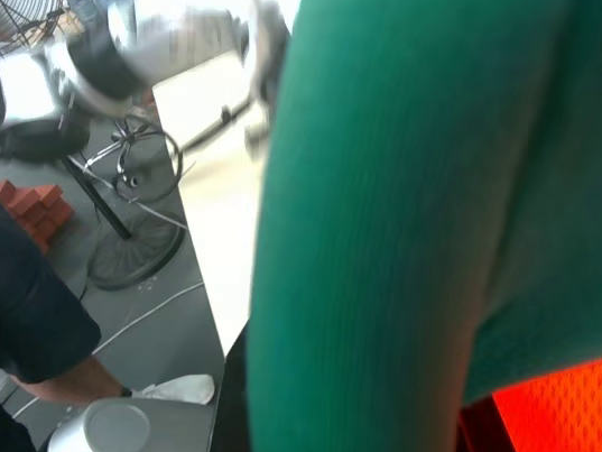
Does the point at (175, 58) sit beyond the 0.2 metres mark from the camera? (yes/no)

yes

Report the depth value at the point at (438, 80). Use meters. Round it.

0.05 metres

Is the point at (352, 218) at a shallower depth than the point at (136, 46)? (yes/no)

yes

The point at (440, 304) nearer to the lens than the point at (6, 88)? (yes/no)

yes

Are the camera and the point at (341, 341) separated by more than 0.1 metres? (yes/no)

no

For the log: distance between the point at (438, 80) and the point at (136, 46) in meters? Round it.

0.29 metres

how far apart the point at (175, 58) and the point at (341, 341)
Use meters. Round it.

0.29 metres

